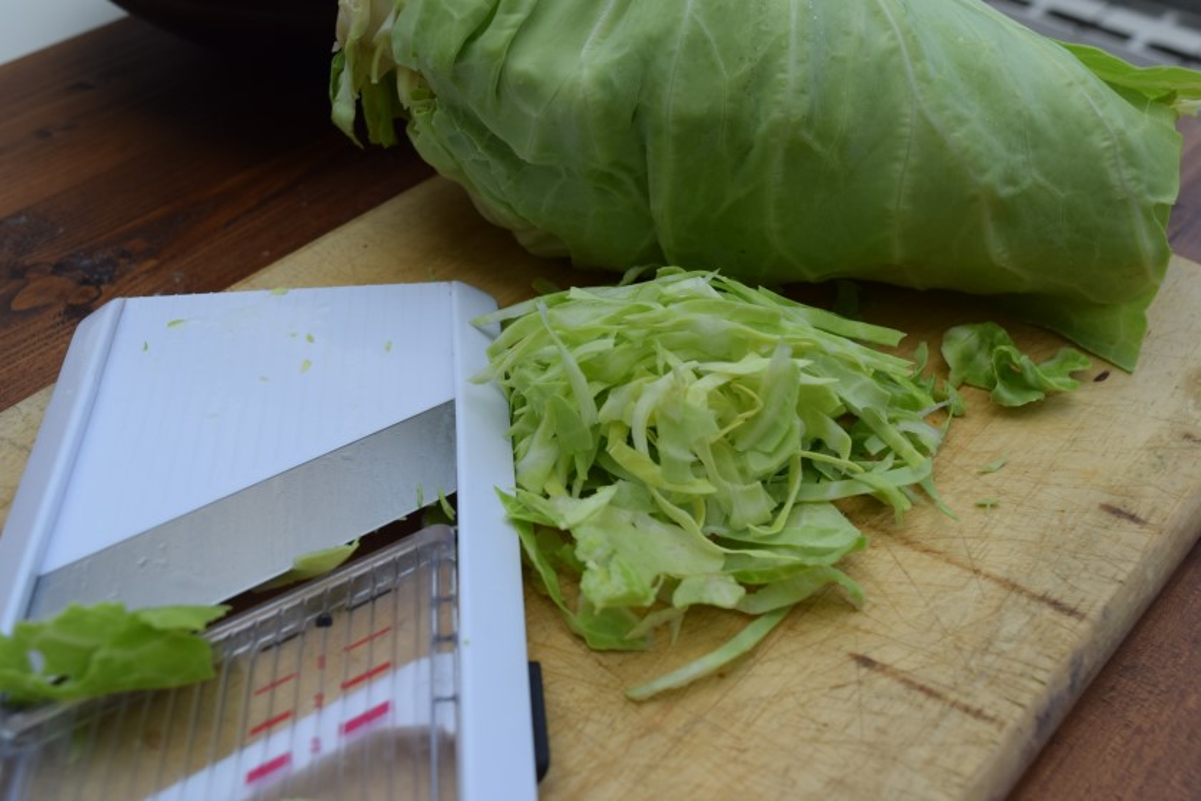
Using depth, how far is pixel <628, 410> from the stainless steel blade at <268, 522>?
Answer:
9 cm.
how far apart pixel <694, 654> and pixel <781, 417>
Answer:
6 cm.
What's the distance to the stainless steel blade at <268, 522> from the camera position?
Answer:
40 cm.
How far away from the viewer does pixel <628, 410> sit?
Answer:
42 cm.
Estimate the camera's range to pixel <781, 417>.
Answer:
42 cm.
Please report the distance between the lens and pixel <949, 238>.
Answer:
46 cm.
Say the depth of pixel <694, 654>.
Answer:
40 cm.
